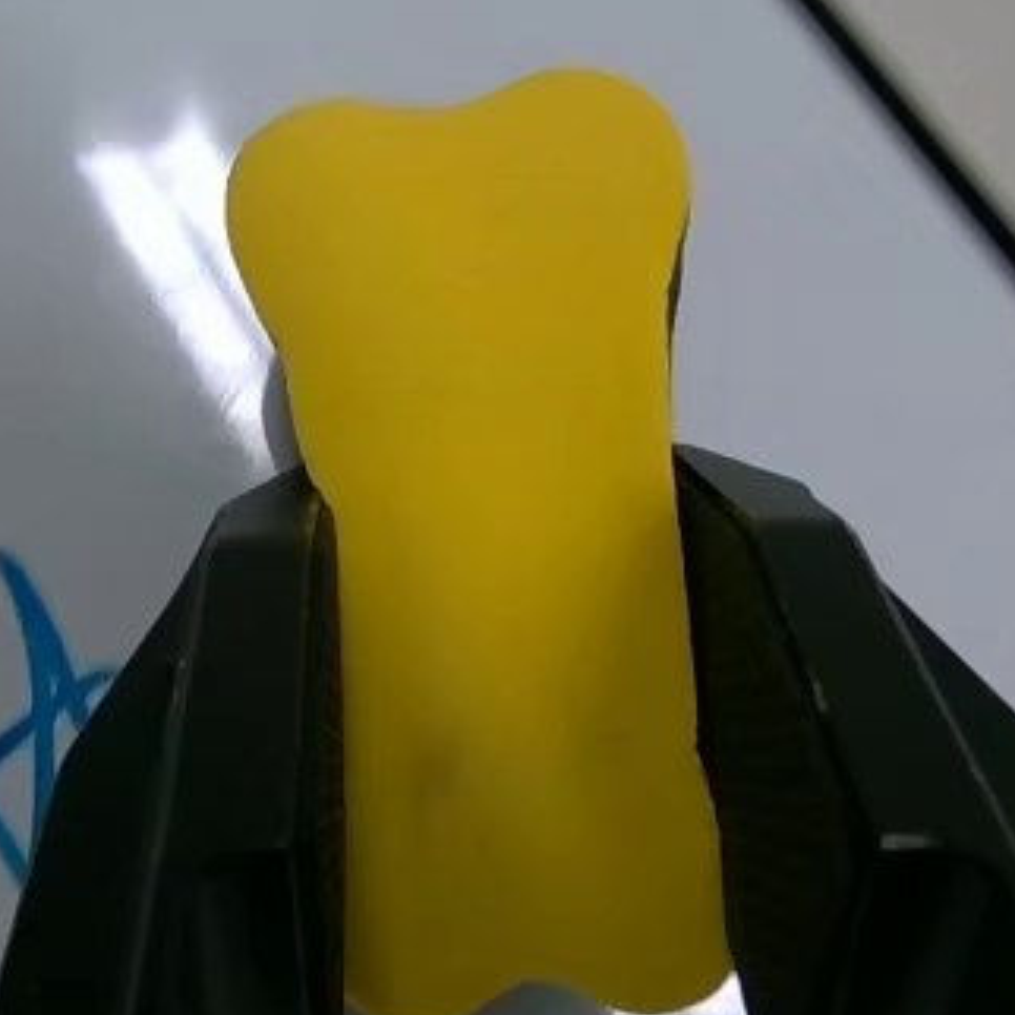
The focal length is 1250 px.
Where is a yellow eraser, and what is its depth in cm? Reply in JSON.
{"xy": [461, 266], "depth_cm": 9.5}
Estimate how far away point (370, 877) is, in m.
0.085
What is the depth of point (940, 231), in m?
0.137
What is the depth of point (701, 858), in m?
0.084
